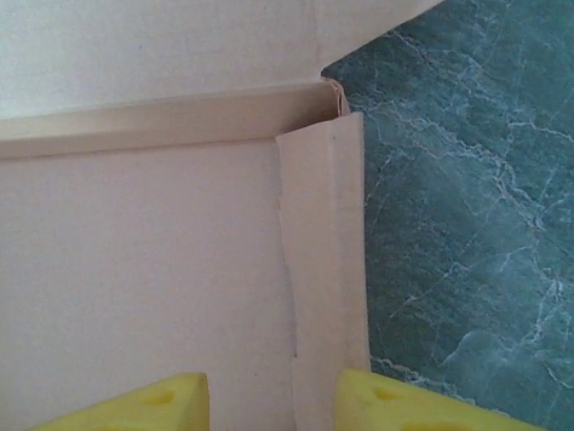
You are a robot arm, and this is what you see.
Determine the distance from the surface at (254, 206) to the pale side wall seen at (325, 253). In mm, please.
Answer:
37
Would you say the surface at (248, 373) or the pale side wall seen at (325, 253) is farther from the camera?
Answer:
surface at (248, 373)
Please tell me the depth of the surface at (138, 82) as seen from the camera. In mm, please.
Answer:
107
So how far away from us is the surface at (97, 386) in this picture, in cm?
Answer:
14.8
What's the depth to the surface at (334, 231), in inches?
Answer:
3.8
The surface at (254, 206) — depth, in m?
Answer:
0.135
